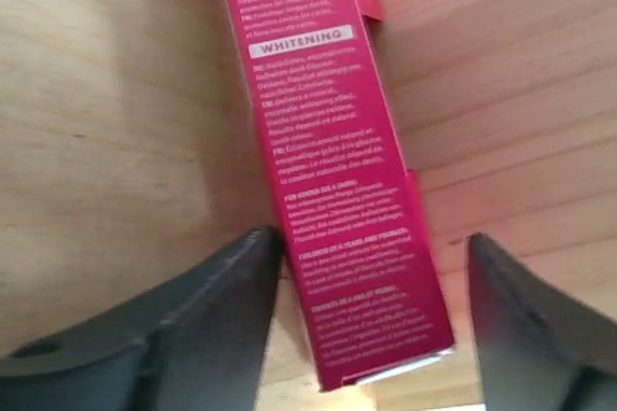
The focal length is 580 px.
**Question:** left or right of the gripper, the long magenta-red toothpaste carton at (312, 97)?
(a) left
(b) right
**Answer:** (a)

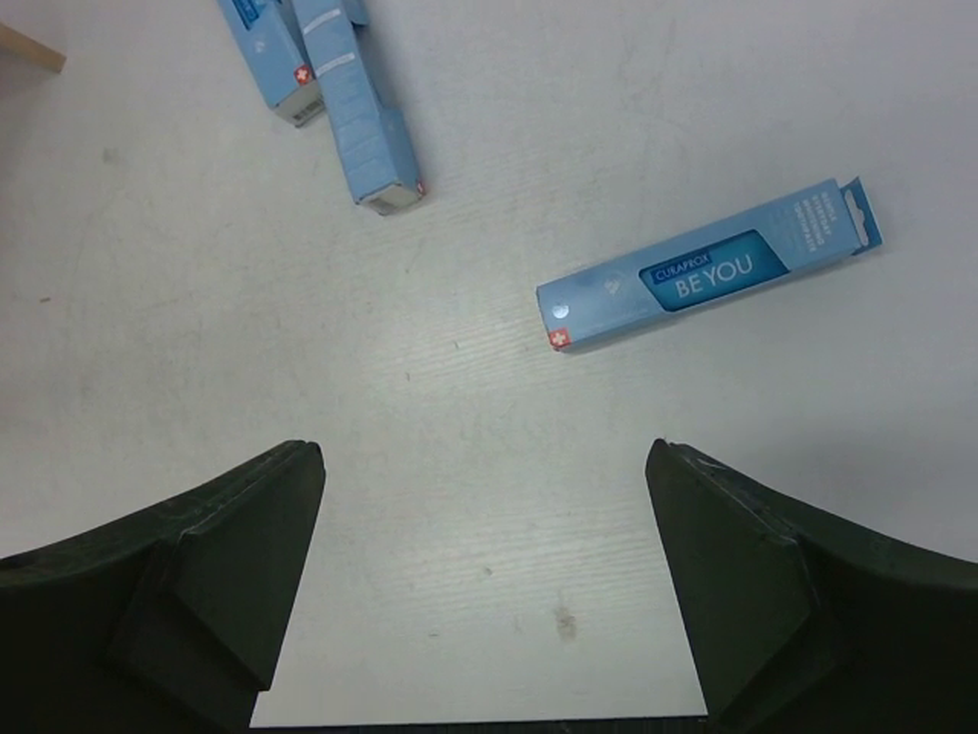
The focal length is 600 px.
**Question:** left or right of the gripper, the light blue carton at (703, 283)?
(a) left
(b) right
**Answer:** (b)

